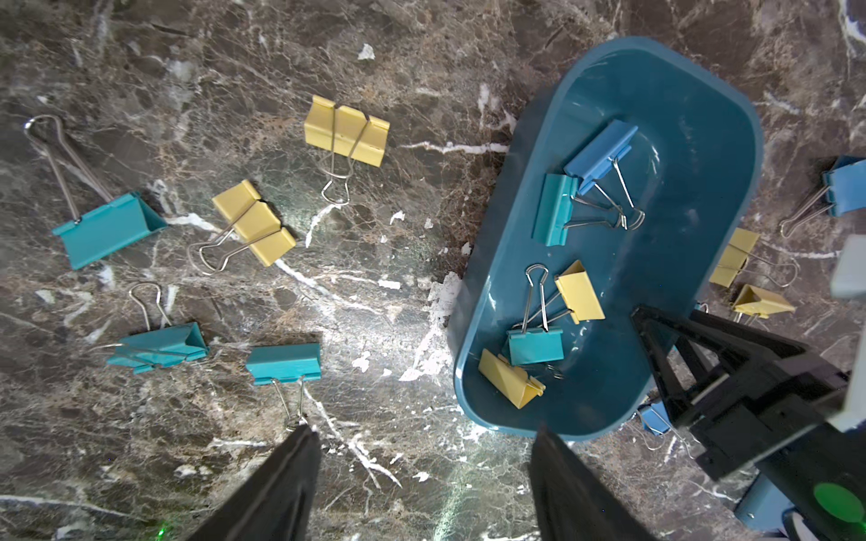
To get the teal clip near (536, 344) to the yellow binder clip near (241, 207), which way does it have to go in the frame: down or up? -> up
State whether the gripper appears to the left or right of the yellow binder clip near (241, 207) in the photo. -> right
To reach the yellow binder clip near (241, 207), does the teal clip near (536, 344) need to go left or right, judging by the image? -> left
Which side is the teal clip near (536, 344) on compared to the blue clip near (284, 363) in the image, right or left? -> right
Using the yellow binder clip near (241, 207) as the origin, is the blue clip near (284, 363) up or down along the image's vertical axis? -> down
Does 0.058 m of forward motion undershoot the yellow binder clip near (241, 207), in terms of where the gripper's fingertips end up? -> yes
